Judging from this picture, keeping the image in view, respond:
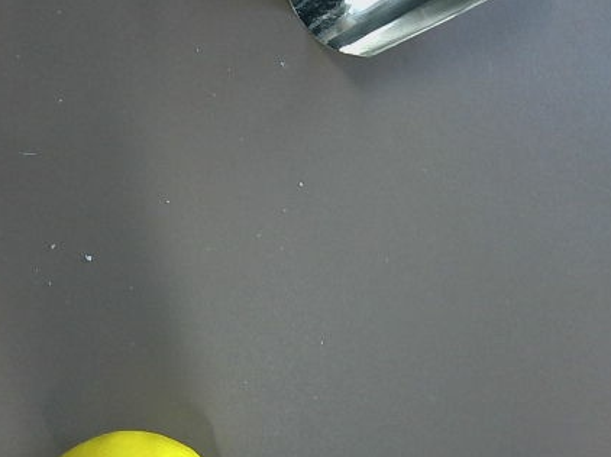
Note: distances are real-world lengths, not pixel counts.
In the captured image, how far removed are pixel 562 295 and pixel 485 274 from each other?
0.043m

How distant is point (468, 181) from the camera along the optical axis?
35.3cm

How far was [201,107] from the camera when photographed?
0.336 m

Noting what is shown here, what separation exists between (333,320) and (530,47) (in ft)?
0.570

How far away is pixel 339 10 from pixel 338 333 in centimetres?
16.7

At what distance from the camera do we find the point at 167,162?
33.9 cm

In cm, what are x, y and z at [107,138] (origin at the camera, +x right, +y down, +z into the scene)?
(-10.1, -4.6, 33.5)

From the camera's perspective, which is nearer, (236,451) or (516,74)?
(516,74)

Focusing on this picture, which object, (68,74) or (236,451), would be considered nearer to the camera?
(68,74)

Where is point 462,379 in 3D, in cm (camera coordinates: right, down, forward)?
(8.4, 8.1, 37.3)

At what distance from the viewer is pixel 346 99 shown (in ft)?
1.117

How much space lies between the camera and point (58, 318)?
350mm

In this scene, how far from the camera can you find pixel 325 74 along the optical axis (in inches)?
13.28

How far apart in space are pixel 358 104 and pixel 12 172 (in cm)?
18.1

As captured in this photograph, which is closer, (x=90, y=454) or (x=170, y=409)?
(x=90, y=454)

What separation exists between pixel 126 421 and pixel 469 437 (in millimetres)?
186

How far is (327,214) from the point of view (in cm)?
35.1

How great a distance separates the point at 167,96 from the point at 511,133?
0.178 metres

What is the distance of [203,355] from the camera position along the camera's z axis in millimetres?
360

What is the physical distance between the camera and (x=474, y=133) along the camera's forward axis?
34.9 centimetres

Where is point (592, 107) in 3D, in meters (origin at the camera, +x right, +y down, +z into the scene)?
(0.148, -0.063, 0.351)
